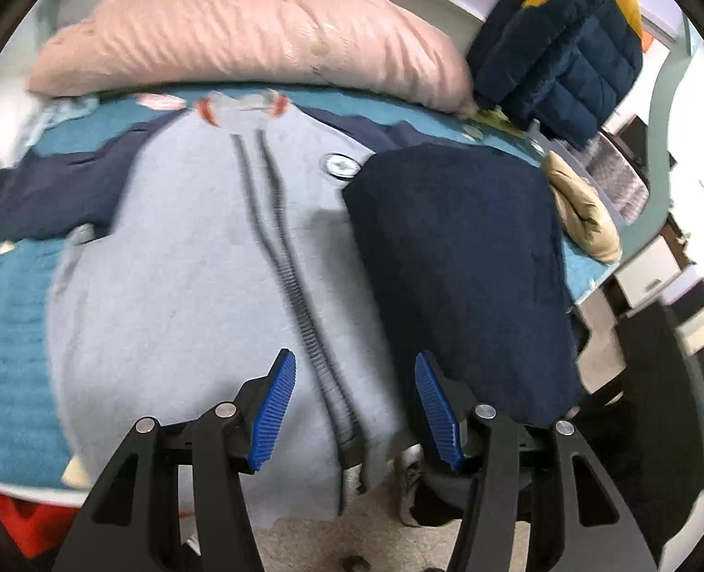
distance between pixel 289,302 and the beige cloth at 582,208: 61.1 cm
Distance (pixel 431,399, pixel 501,198): 17.4 cm
pixel 284,484 camera distance: 14.4 cm
depth to the beige cloth at 582,208: 43.8 cm
distance between pixel 284,484 and the light grey zip-up jacket at 184,264: 17.7 cm
